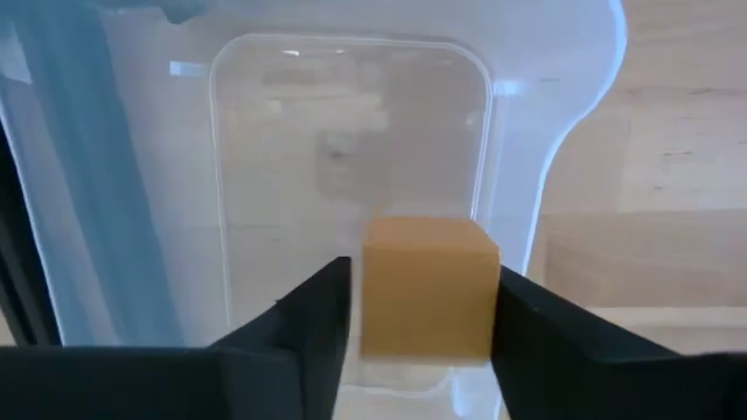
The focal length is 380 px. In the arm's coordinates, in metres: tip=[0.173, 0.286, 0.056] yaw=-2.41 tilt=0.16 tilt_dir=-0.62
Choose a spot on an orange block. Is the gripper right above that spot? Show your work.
Orange block: pixel (425, 287)
Spot straight below the gripper: (411, 279)
Offset right in the image ≈ 0.002 m
Offset up in the image ≈ 0.006 m, after correcting for the viewing angle (in raw pixels, the point is below the landing spot)
Image right, in the arm's axes = (cos(yaw), sin(yaw)) = (cos(-2.41), sin(-2.41)) = (-0.744, -0.668)
Image up, in the arm's axes = (-sin(yaw), cos(yaw)) = (0.668, -0.744)
Move = offset right × image right + offset up × image up = 0.002 × (-0.744, -0.668) + 0.006 × (0.668, -0.744) = (0.003, -0.006) m
New position = tip + move = (0.173, 0.286) + (0.003, -0.006) = (0.176, 0.280) m
Distance to move = √(0.003² + (-0.006)²) = 0.007 m
Lined up (within 0.02 m)? 0.007 < 0.02, so yes
